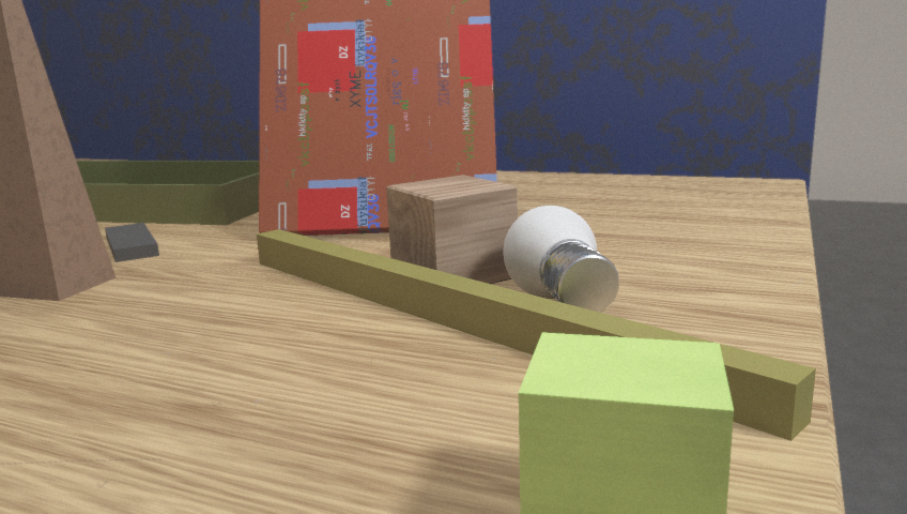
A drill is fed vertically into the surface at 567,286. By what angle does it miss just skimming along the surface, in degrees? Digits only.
0
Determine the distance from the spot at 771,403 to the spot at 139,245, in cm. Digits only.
36.2
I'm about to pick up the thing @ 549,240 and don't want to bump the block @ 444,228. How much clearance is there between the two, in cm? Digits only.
1.0
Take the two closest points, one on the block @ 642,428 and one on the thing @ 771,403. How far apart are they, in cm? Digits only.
3.3
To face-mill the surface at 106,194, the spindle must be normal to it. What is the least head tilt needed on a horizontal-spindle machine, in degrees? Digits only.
0
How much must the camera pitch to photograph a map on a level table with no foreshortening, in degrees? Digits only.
74
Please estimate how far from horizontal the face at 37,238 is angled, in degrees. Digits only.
90
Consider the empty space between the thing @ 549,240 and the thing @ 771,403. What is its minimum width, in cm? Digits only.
0.4
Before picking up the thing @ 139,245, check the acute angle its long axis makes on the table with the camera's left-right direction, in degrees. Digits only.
61
